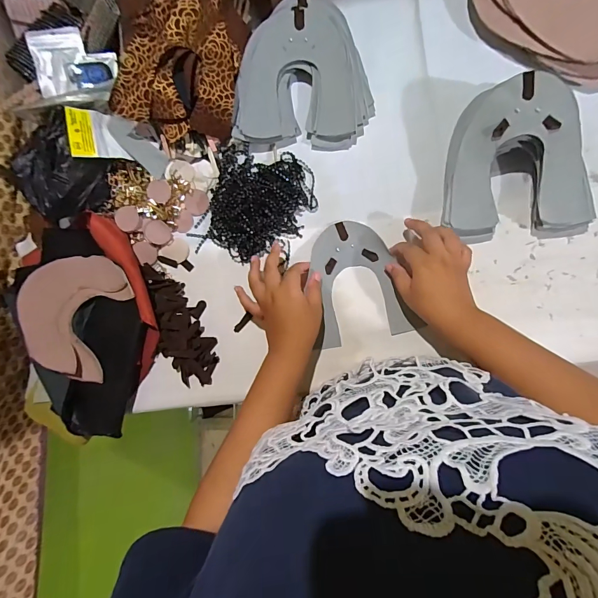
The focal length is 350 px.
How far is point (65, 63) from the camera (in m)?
0.495
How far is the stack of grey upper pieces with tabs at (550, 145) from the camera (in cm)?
41.3
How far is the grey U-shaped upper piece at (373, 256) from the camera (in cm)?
46.7
